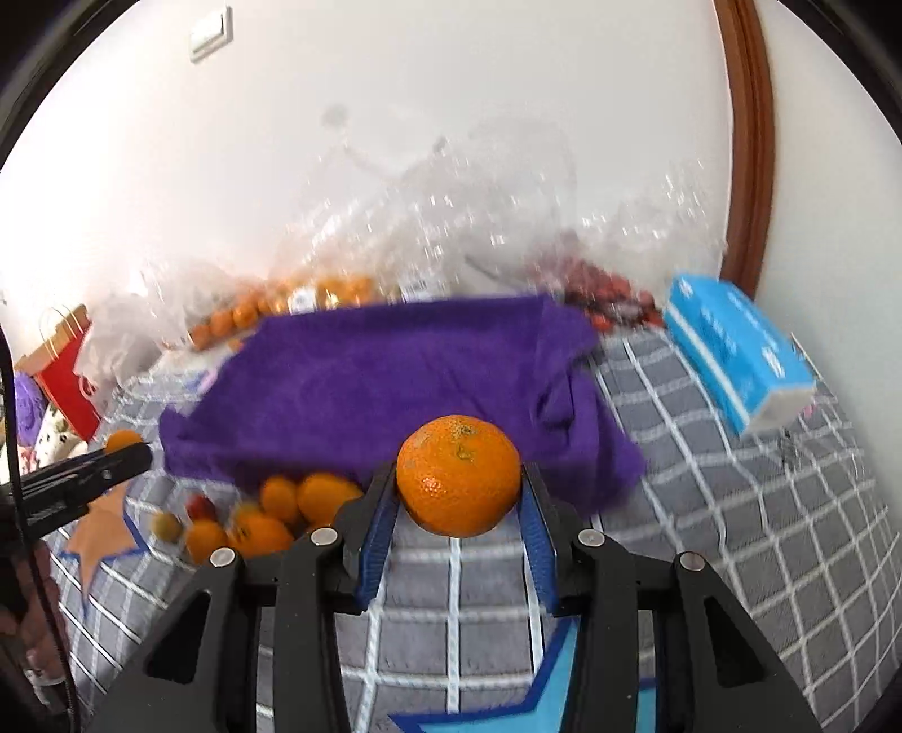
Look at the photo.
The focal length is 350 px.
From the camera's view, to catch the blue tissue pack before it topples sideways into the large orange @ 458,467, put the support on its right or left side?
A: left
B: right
A: left
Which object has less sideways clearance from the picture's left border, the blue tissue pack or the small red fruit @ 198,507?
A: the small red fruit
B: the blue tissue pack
A: the small red fruit
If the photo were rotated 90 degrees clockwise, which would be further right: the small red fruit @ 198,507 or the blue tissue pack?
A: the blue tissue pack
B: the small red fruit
A: the blue tissue pack
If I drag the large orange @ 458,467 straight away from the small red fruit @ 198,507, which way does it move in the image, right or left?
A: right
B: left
A: right
